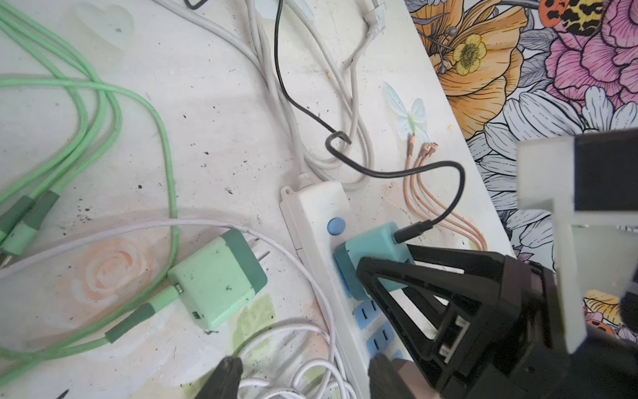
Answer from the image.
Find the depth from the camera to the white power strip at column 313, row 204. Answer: ~22.7cm.
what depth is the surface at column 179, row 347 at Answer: ~16.0cm.
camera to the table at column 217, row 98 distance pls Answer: ~22.8cm.
